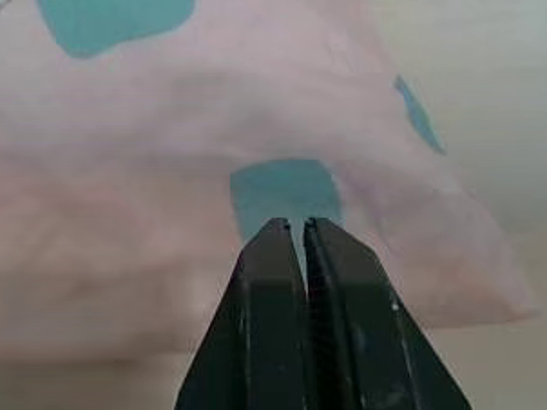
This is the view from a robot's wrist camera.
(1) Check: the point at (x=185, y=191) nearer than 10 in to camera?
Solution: yes
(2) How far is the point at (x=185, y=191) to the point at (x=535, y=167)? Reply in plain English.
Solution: Looks like 7.3 in.
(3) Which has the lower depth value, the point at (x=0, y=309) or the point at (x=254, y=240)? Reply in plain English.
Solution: The point at (x=254, y=240) is closer to the camera.
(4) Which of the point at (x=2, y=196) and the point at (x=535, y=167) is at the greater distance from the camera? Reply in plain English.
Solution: The point at (x=535, y=167) is further.
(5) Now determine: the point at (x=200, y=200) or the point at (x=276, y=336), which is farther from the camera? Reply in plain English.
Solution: The point at (x=200, y=200) is the more distant one.
